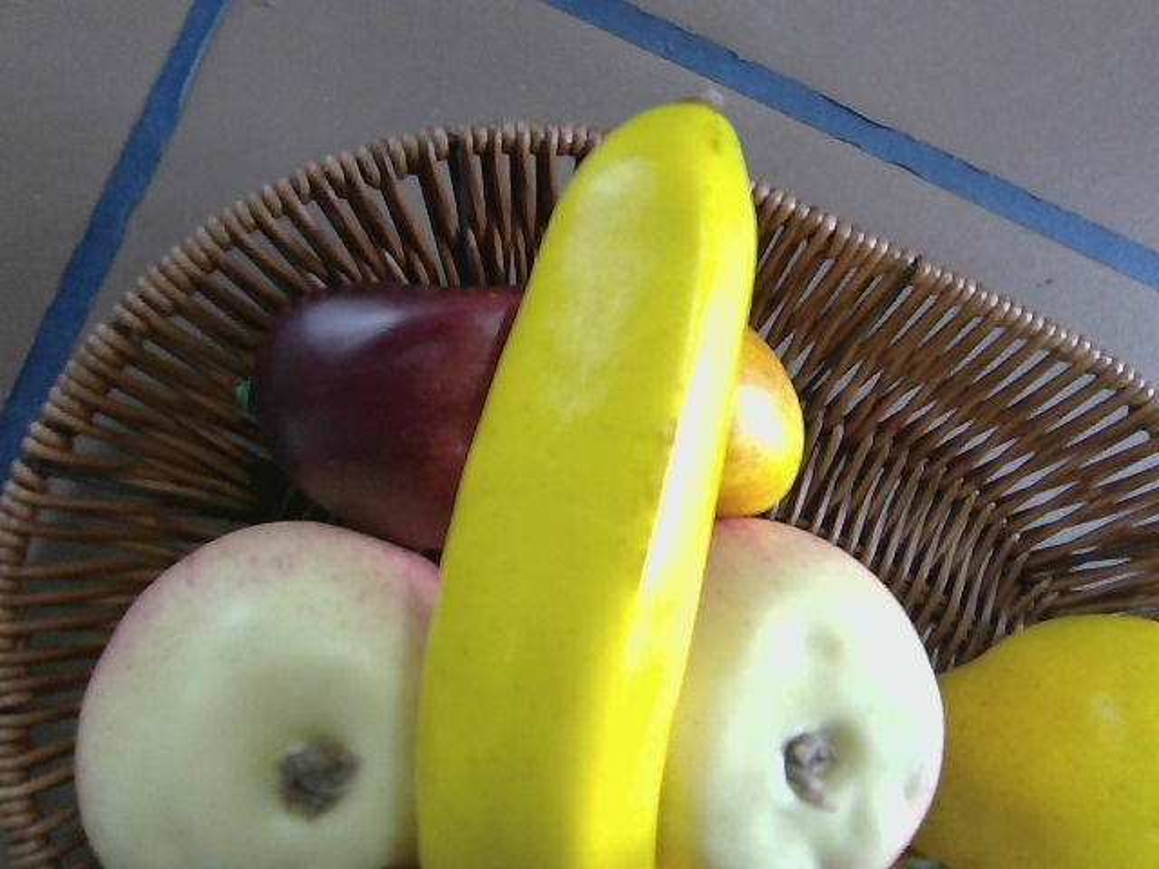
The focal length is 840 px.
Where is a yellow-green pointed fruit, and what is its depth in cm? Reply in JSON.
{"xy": [582, 525], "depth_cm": 12.3}
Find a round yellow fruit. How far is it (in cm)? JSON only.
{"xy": [1047, 786], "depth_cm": 17.6}
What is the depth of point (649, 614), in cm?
12.3
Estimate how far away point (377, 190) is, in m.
0.19
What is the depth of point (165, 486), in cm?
19.3
